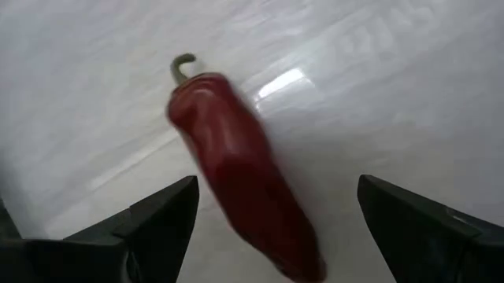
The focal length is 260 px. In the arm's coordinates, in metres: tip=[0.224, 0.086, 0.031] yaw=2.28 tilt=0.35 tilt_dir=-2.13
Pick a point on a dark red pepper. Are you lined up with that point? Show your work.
Dark red pepper: pixel (239, 170)
Going straight down, the gripper lands at: (278, 185)
Error right in the picture ≈ -0.016 m
Error up in the picture ≈ 0.007 m
Picture right, in the arm's axes = (cos(yaw), sin(yaw)) = (cos(2.28), sin(2.28)) = (-0.651, 0.759)
Picture up, in the arm's axes = (-sin(yaw), cos(yaw)) = (-0.759, -0.651)
Move = error right × picture right + error up × picture up = -0.016 × (-0.651, 0.759) + 0.007 × (-0.759, -0.651) = (0.005, -0.017) m
New position = tip + move = (0.224, 0.086) + (0.005, -0.017) = (0.229, 0.069) m
Distance to move = √(0.005² + (-0.017)²) = 0.018 m
Lined up (within 0.02 m)? 0.018 < 0.02, so yes
